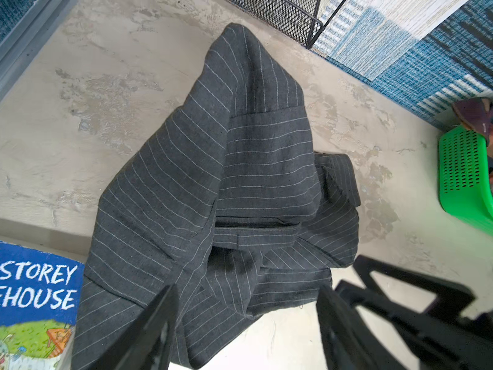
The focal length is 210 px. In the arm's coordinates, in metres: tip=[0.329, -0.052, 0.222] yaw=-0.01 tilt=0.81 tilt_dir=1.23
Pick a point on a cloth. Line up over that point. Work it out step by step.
Cloth: pixel (226, 216)
Going straight down, the gripper lands at: (203, 269)
Offset right in the picture ≈ 0.021 m
Offset up in the picture ≈ 0.051 m
Picture right, in the arm's axes = (cos(yaw), sin(yaw)) = (cos(-0.01), sin(-0.01)) = (1.000, -0.010)
Picture up, in the arm's axes = (-sin(yaw), cos(yaw)) = (0.010, 1.000)
Move = offset right * picture right + offset up * picture up = 0.021 * (1.000, -0.010) + 0.051 * (0.010, 1.000) = (0.022, 0.051) m
Target = tip + move = (0.329, -0.052) + (0.022, 0.051) = (0.351, -0.001) m
Length of the move = sqrt(0.022^2 + 0.051^2) = 0.056 m
Lined up already (within 0.02 m)? 0.056 >= 0.02, so no
